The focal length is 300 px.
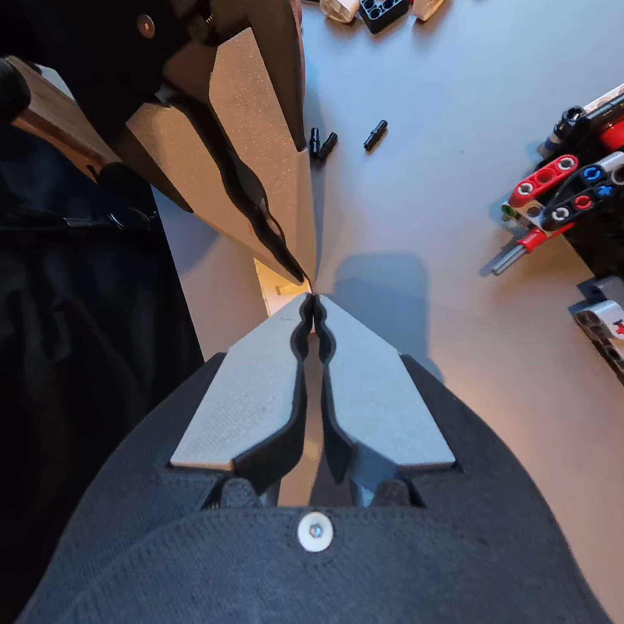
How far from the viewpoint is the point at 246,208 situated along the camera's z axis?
144 millimetres

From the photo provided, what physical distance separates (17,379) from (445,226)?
24.8 centimetres

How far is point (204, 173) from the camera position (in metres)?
0.134

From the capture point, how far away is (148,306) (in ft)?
0.760

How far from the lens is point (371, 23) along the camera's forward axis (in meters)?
0.180

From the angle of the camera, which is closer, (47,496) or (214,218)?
(214,218)

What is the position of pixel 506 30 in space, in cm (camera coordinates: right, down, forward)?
(10.0, -14.4, 16.1)

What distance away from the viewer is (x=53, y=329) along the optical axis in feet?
0.604

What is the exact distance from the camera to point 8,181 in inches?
8.08

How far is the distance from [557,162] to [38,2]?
19.3 centimetres

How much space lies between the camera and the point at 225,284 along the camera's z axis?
0.192m

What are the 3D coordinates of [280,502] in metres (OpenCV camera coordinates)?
(-0.017, 0.106, 0.159)

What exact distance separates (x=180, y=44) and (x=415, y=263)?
5.19 inches

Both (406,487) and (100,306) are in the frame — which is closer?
(406,487)

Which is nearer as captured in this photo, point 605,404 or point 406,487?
point 406,487

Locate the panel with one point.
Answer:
[278, 290]

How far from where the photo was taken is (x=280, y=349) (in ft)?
0.318

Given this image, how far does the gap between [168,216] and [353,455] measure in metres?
0.210
